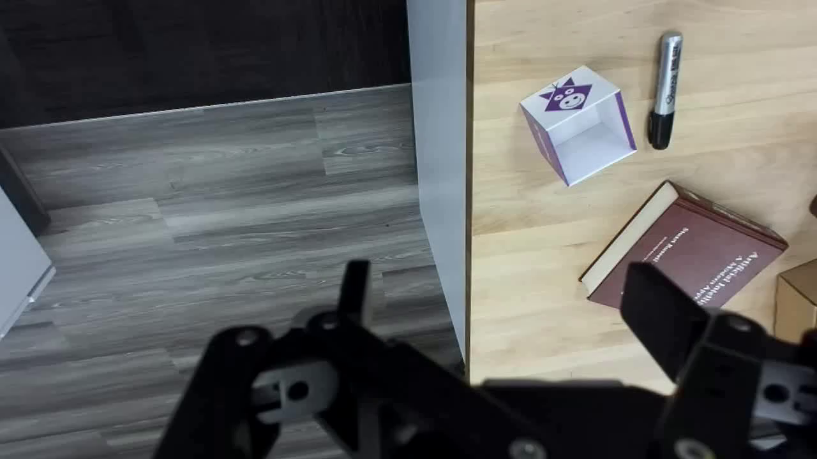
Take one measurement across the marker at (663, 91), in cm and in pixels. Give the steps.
True size ≈ 14.0 cm
Endpoints: (656, 149), (672, 31)
Size in pixels = √((672 - 656)² + (149 - 31)²) = 119 px
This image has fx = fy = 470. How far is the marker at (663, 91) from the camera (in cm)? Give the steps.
Distance = focal length × true size / size in pixels = 470 × 14.0 / 119 = 55.3 cm
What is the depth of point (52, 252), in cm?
159.0
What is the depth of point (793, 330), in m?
0.802
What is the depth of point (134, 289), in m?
1.736
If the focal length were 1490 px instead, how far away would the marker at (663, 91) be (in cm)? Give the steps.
Distance = focal length × true size / size in pixels = 1490 × 14.0 / 119 = 175.3 cm
